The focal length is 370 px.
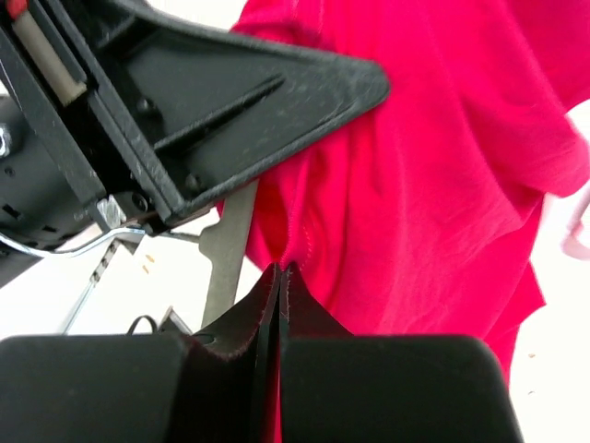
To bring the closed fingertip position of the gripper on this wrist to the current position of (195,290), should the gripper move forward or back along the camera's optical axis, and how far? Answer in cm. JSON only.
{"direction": "forward", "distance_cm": 36.0}

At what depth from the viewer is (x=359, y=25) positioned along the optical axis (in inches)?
5.03

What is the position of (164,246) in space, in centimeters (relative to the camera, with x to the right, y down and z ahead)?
(-20.9, 3.6, 57.6)

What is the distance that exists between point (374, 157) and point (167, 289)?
0.477 metres

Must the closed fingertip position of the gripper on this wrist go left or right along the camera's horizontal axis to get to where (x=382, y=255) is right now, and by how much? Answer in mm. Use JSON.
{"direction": "right", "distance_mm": 41}

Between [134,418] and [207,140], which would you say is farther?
[207,140]

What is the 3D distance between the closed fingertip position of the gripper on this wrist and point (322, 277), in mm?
17

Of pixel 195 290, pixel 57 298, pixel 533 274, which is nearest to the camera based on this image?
pixel 533 274

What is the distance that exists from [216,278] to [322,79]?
0.084 meters

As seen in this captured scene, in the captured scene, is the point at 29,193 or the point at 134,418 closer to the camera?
the point at 134,418

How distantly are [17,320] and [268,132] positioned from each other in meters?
0.693

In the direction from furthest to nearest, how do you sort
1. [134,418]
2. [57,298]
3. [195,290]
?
[57,298], [195,290], [134,418]

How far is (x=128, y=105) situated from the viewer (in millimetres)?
116

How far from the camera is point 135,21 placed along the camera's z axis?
0.382ft

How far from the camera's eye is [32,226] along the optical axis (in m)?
0.143

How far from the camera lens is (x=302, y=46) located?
0.411 ft

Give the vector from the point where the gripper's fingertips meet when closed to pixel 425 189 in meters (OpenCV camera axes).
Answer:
(0.059, -0.034, 0.002)

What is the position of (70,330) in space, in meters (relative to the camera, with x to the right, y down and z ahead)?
(-0.412, 0.194, 0.657)

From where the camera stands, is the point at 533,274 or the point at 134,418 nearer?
the point at 134,418

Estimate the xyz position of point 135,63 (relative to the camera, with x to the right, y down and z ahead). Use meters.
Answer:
(-0.055, -0.055, 0.124)

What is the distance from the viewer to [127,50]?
0.402ft

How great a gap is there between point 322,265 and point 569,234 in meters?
0.249

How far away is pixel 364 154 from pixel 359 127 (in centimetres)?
1.0

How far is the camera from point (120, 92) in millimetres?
115

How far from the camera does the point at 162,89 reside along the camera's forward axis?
124 mm

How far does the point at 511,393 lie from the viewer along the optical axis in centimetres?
28.2

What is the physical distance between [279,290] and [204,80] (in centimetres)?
7.4
